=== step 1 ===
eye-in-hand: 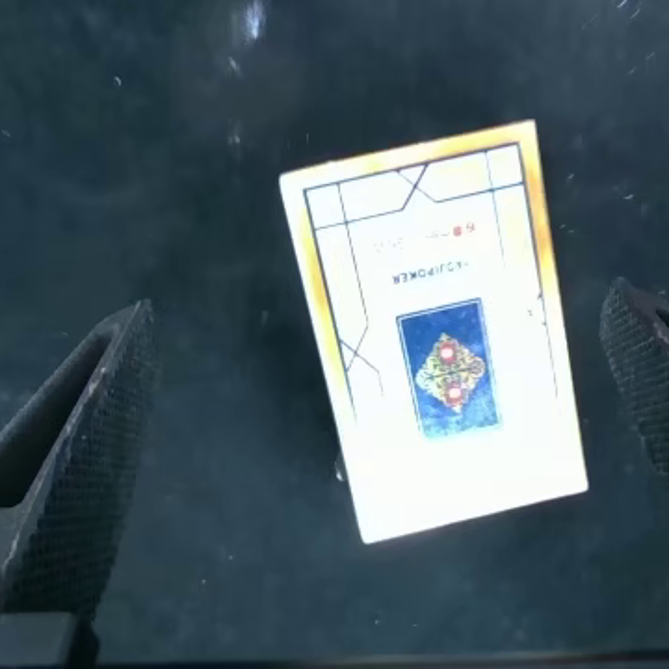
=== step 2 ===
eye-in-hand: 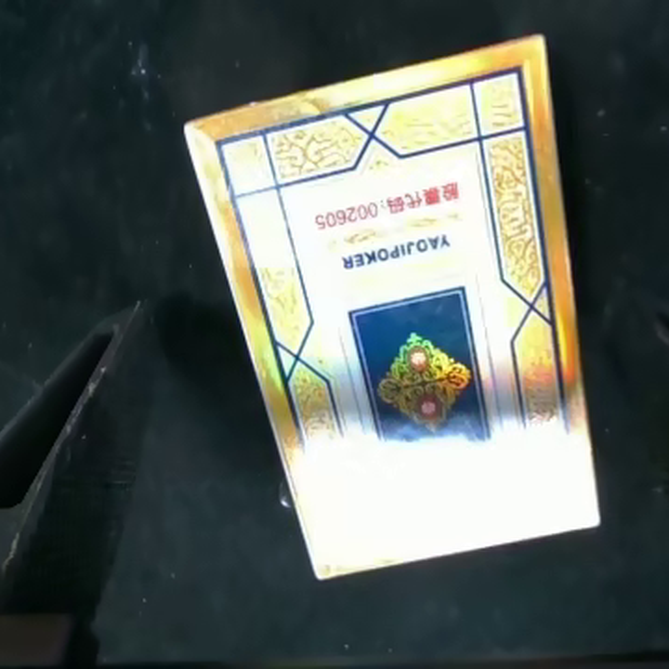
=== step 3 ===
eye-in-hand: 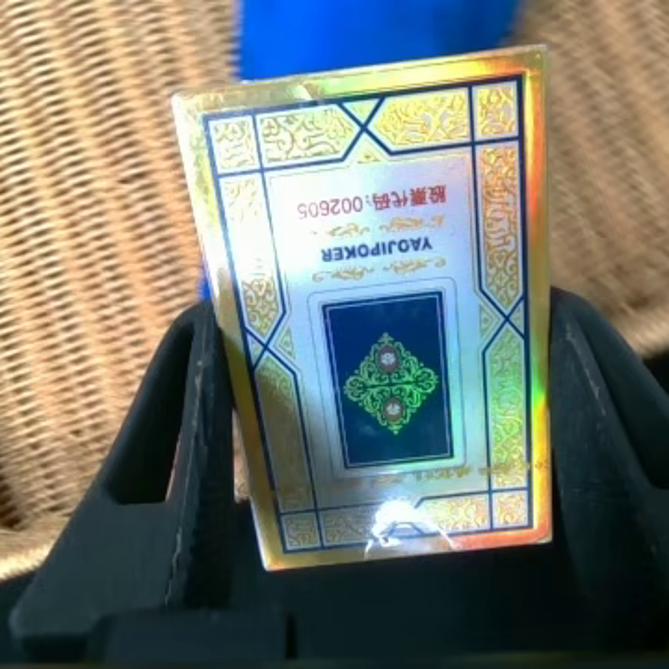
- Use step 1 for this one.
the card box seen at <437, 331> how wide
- 5.8 cm
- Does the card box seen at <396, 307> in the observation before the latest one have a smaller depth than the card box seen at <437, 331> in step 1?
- Yep
